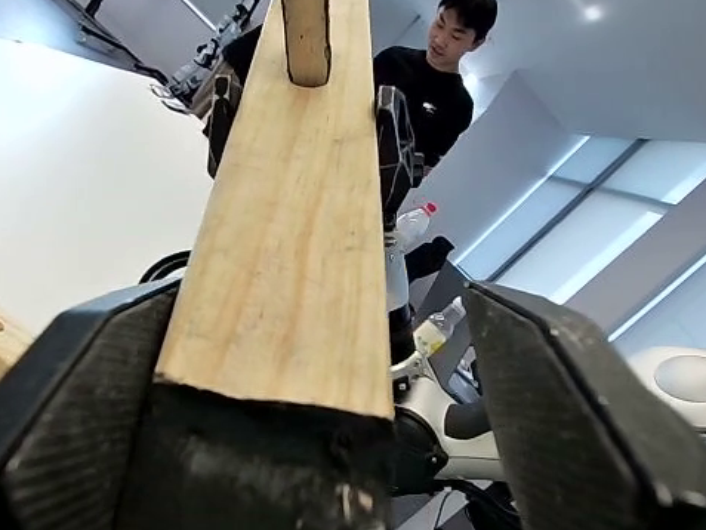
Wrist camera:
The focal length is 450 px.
Question: I want the one farther from the camera, point <14, 215> or point <572, 487>. Answer in JSON.
Answer: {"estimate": "point <14, 215>"}

Question: Next, the distance between point <292, 145> and point <14, 215>. Report lengths in cm. Answer in JSON.
Answer: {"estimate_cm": 42.0}

Question: How far away from the viewer does point <93, 391> sit, in cm? Answer in JSON.
Answer: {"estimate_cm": 6.2}

Question: I want the depth gap: how far behind point <172, 397> is point <292, 145>, in cm? Answer in JSON.
Answer: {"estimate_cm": 4.3}

Question: How far away does point <77, 202> sit from the point where this was shot, in cm? Answer in JSON.
Answer: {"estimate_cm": 50.9}

Question: What's the depth of point <159, 455> in this frame, in cm? Answer in JSON.
Answer: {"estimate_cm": 7.0}

Question: Determine the distance from point <93, 391> to point <159, 455>. Report lengths in cm. Answer in JSON.
Answer: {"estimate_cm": 1.6}

